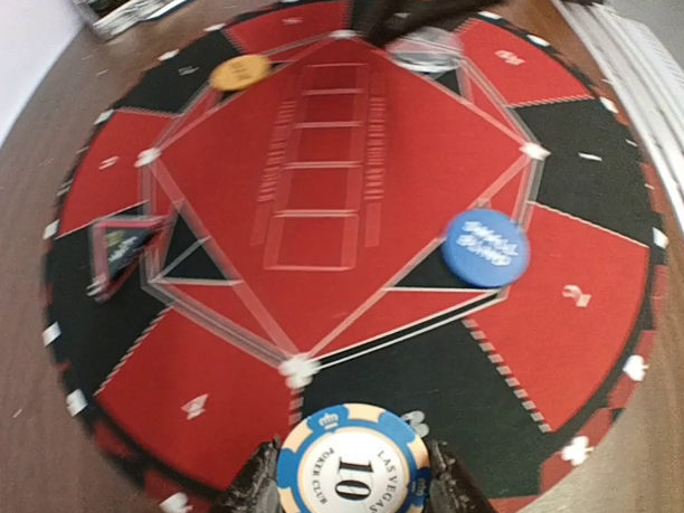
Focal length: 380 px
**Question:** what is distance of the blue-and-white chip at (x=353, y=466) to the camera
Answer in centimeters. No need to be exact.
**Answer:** 8 centimeters

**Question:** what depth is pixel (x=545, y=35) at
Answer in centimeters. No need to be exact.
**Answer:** 29 centimeters

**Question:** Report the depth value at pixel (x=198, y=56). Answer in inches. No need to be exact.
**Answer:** 13 inches

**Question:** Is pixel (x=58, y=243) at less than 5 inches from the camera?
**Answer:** no

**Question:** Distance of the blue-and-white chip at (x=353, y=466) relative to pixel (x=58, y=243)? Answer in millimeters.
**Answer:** 288 millimeters

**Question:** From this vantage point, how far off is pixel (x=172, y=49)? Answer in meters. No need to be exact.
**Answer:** 0.34 meters

